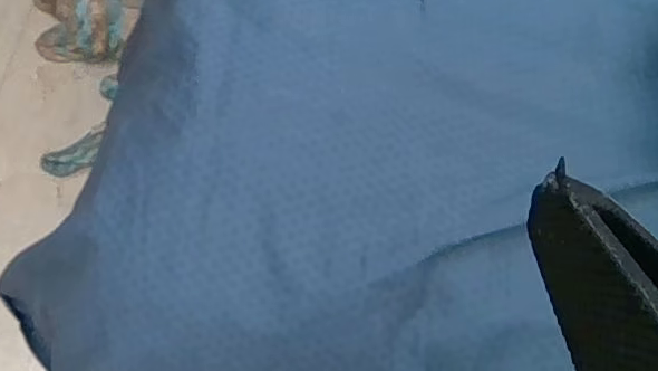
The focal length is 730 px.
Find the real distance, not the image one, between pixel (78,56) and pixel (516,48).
The 3D distance between pixel (78,56) and pixel (516,48) comes to 34.3 in.
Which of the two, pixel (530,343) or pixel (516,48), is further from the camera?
Of the pair pixel (530,343) and pixel (516,48), the one farther out is pixel (516,48).
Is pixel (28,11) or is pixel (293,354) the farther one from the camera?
Between pixel (28,11) and pixel (293,354), the greater distance from the camera belongs to pixel (28,11).
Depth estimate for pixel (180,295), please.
The camera sees pixel (180,295) at a depth of 14.5 in.
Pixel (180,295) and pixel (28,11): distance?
Measured point to point, pixel (180,295) and pixel (28,11) are 39.2 in apart.
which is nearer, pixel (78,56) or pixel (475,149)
Comparing how far pixel (78,56) and pixel (475,149) are from the camera, the nearer is pixel (475,149).
